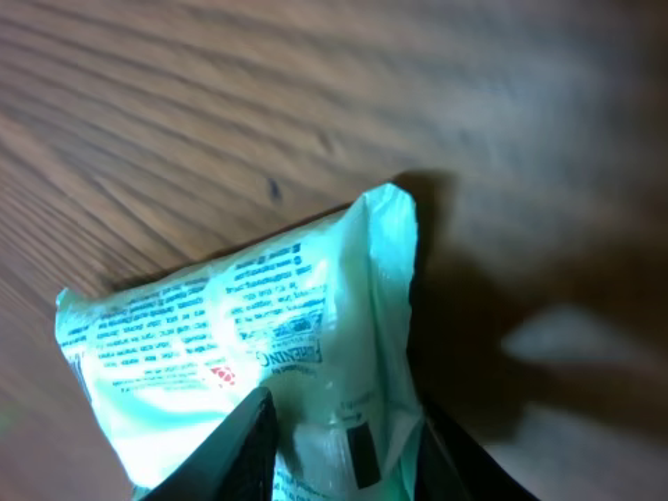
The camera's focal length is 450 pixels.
**Would you say the green packet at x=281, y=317 is left or right of the gripper? Answer in a sentence.**
It's left for the green packet.

**In the gripper's frame of reference, is the green packet up or down from the jaws' axis, and how much? Tell me briefly.**
21 millimeters up relative to the gripper axis.

**From the camera, how far is the green packet? Answer in a sentence.**
I'd estimate 90 millimeters.

